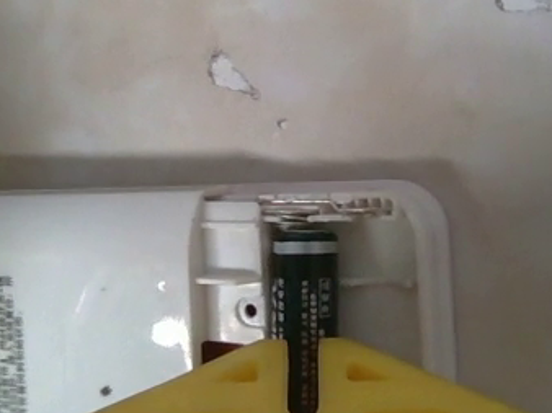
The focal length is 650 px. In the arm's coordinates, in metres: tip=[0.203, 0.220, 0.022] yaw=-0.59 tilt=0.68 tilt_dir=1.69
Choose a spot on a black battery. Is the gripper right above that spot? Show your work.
Black battery: at (306, 289)
Where the gripper would land: (338, 350)
Offset right in the image ~ 0.001 m
Offset up in the image ~ 0.013 m
Image right, in the arm's axes = (cos(yaw), sin(yaw)) = (cos(-0.59), sin(-0.59)) = (0.831, -0.556)
Image up, in the arm's axes = (-sin(yaw), cos(yaw)) = (0.556, 0.831)
Move = offset right * image right + offset up * image up = 0.001 * (0.831, -0.556) + 0.013 * (0.556, 0.831) = (0.008, 0.010) m
Goal = tip + move = (0.203, 0.220) + (0.008, 0.010) = (0.211, 0.230) m
Distance to move = sqrt(0.008**2 + 0.010**2) = 0.013 m
Lined up (within 0.02 m)? 0.013 < 0.02, so yes
